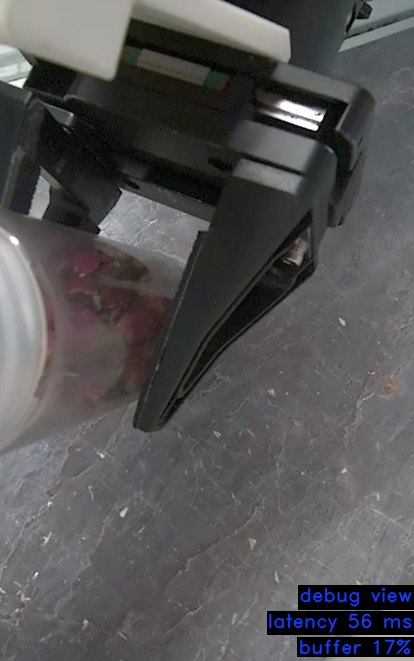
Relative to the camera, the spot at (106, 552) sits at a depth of 28.9 cm.
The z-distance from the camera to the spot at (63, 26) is 7.8 cm.
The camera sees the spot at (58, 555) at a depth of 28.2 cm.
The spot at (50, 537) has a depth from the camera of 28.4 cm.
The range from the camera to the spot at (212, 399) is 33.8 cm.
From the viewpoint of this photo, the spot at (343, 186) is 15.3 cm away.
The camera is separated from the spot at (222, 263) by 13.6 cm.
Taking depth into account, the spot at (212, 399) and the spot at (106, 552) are 10.9 cm apart.
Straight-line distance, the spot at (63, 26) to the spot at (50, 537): 26.6 cm.
